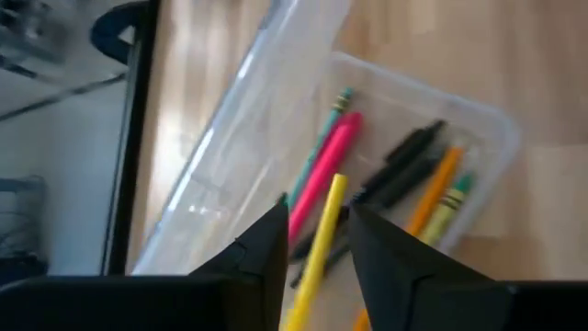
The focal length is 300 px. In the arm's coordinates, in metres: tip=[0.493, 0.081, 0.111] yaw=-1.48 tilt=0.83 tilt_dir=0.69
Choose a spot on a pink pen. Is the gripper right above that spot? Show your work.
Pink pen: at (347, 127)
Going straight down, the gripper lands at: (393, 237)
Offset right in the picture ≈ -0.020 m
Offset up in the picture ≈ 0.074 m
Picture right, in the arm's axes = (cos(yaw), sin(yaw)) = (cos(-1.48), sin(-1.48)) = (0.091, -0.996)
Picture up, in the arm's axes = (-sin(yaw), cos(yaw)) = (0.996, 0.091)
Move = offset right * picture right + offset up * picture up = -0.020 * (0.091, -0.996) + 0.074 * (0.996, 0.091) = (0.072, 0.027) m
Target = tip + move = (0.493, 0.081) + (0.072, 0.027) = (0.565, 0.108) m
Length of the move = sqrt(0.072^2 + 0.027^2) = 0.077 m
Lined up (within 0.02 m)? 0.077 >= 0.02, so no
